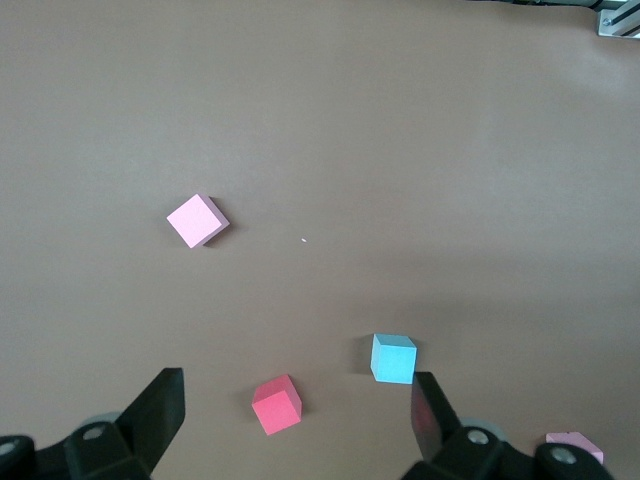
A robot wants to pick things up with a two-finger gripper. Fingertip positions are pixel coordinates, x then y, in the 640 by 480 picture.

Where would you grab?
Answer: [[183, 198], [217, 243]]

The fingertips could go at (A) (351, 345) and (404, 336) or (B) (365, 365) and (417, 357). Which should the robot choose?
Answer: B

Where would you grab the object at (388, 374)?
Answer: [[368, 369], [413, 340]]

